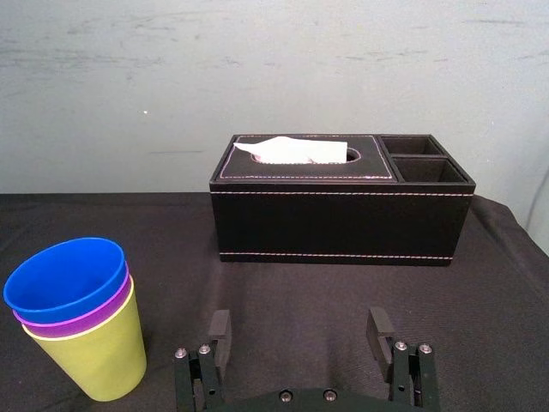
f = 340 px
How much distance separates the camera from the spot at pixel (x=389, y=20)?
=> About 583 millimetres.
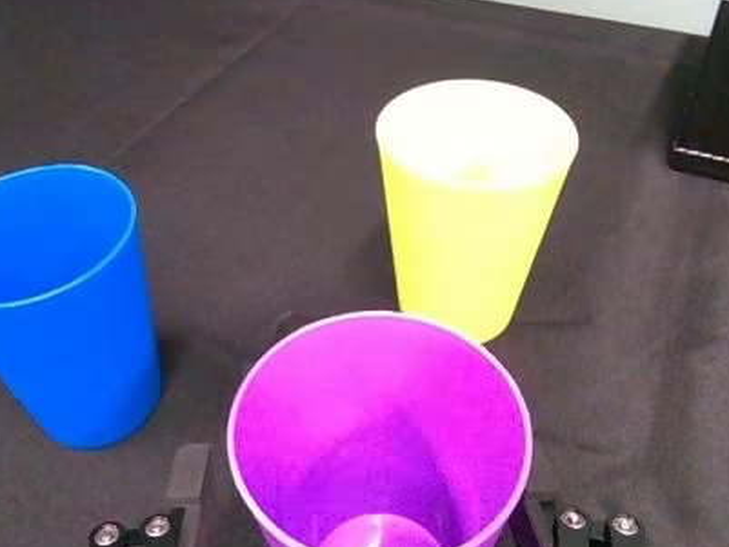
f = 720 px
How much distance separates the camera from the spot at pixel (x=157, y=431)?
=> About 249 millimetres.
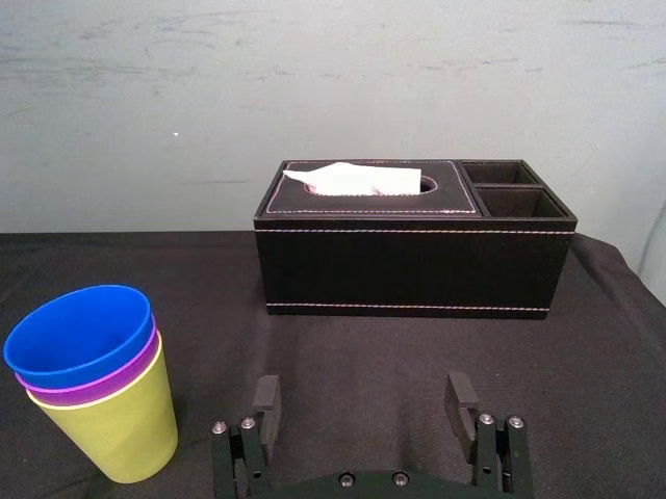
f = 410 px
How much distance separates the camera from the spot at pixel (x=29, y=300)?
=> About 387 millimetres.
